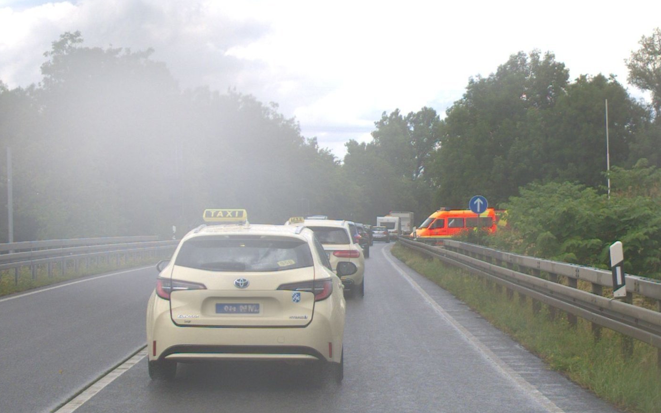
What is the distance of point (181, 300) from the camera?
13600 millimetres

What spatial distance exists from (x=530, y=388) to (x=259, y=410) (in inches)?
120

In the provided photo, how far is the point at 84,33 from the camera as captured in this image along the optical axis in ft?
248

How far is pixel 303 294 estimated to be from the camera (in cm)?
1357

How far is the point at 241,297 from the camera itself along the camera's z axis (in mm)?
13508

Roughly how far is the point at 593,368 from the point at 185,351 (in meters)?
4.66

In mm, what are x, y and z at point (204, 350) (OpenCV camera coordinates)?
(-1049, 1192, 13484)

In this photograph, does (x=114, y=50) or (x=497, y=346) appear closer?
(x=497, y=346)

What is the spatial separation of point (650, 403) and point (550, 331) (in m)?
8.33

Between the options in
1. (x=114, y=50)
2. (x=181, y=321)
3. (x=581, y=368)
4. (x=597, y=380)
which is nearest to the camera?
(x=181, y=321)

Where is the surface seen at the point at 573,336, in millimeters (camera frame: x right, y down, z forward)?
(2990, 1594, 19946)

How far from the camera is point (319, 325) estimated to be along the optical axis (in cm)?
1354

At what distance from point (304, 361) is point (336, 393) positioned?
45cm

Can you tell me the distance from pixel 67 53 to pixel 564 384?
6311 cm

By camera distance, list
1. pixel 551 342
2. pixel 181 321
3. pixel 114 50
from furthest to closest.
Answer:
pixel 114 50 > pixel 551 342 > pixel 181 321

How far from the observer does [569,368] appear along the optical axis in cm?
1629

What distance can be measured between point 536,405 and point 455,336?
25.7 ft

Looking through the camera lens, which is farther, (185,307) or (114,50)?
(114,50)

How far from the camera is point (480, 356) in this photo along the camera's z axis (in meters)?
18.0

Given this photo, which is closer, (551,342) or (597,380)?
(597,380)

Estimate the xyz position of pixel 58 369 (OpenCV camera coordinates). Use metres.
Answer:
(-2.66, 1.59, 15.87)

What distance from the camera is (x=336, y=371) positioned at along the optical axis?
45.2ft

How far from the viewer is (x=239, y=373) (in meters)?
13.5
